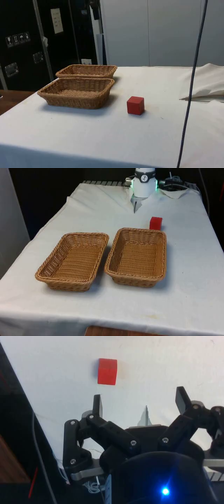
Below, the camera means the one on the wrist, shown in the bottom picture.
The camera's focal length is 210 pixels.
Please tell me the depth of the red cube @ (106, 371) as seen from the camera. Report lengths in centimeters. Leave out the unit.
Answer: 54.4
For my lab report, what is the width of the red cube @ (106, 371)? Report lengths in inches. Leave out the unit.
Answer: 1.9
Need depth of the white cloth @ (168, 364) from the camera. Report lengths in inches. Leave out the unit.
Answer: 23.0
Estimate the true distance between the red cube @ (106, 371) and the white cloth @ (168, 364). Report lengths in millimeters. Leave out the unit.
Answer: 172
